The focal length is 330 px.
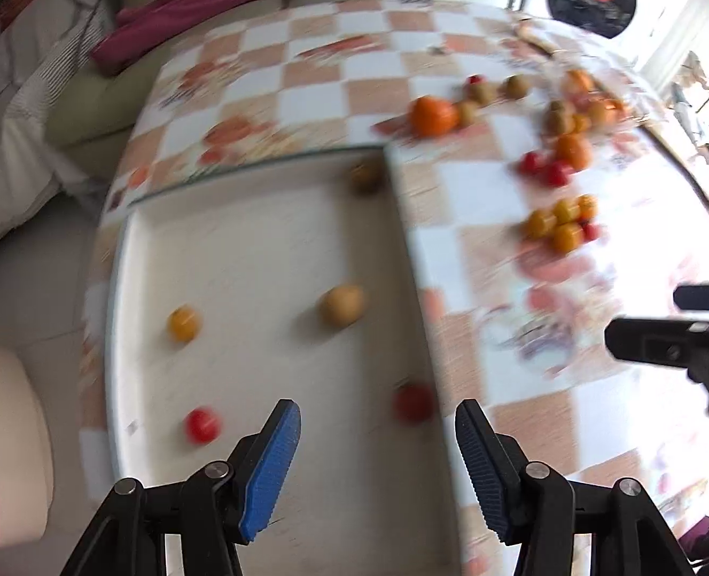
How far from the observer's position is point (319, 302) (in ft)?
0.689

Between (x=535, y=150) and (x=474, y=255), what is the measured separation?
13.9cm

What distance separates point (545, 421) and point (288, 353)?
175 mm

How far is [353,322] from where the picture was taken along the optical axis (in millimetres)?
204

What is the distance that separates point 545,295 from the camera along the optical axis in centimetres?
20.7

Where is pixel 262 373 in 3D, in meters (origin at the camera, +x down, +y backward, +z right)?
(0.052, -0.196, -0.058)

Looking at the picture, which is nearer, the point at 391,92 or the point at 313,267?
the point at 313,267

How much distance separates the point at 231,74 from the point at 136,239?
0.798 ft

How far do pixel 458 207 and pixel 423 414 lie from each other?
152 mm

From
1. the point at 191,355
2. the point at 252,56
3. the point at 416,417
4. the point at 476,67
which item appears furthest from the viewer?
the point at 252,56

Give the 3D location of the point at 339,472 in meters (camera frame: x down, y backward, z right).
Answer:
(0.108, -0.172, -0.010)

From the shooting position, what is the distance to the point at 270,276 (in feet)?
0.718

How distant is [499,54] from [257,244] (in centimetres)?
37.9

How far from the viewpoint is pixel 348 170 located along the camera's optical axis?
0.236m

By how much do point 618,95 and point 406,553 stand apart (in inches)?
20.77

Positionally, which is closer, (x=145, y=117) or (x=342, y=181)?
(x=342, y=181)

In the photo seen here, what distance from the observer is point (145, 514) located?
5.6 centimetres

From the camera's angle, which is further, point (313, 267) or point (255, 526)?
point (313, 267)

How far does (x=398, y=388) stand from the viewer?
18.8cm

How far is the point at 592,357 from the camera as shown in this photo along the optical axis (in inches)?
7.45

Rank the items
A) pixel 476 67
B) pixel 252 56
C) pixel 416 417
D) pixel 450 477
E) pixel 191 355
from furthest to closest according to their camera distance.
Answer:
pixel 252 56, pixel 476 67, pixel 191 355, pixel 416 417, pixel 450 477

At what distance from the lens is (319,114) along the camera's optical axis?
10.94 inches

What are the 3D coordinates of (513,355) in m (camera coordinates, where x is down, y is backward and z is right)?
(0.043, -0.195, 0.104)
